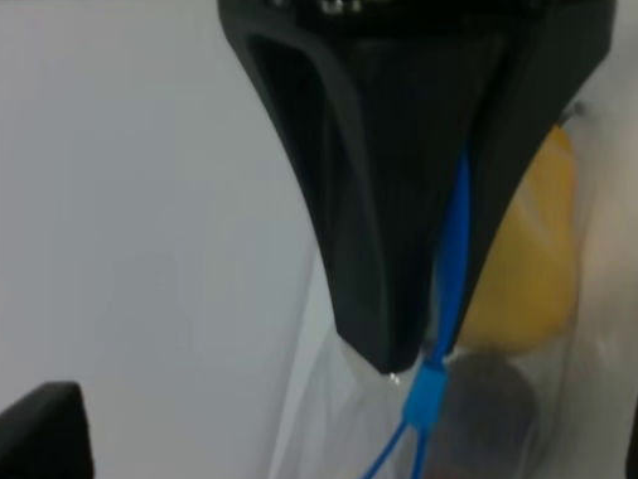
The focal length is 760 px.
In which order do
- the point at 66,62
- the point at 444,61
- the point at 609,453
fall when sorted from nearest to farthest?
1. the point at 444,61
2. the point at 609,453
3. the point at 66,62

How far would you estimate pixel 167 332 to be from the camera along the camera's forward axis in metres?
0.505

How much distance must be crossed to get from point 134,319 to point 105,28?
0.591 ft

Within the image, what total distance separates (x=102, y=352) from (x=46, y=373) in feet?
0.116

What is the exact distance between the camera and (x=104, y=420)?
506mm

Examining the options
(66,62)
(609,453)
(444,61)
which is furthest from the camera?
(66,62)

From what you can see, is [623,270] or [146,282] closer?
[623,270]

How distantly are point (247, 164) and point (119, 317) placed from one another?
128 mm

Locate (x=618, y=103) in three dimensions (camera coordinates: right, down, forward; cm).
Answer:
(9.2, -4.1, 23.3)

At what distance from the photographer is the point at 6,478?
9.7 cm

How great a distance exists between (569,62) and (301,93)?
4.3cm

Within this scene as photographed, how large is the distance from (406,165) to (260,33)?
3.1 centimetres

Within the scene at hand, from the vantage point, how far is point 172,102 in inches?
18.80

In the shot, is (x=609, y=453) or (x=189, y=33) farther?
(x=189, y=33)

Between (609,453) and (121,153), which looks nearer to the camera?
(609,453)

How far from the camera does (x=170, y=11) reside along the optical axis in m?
0.470

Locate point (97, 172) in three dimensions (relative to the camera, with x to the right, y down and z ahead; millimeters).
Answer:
(-134, -41, 472)

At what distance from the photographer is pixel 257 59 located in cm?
12.4

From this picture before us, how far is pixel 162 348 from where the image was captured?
0.507m

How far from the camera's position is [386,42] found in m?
0.100

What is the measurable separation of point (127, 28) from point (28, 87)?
67 millimetres

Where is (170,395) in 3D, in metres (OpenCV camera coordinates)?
(-0.099, 0.104, 0.515)

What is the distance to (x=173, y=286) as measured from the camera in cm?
50.0
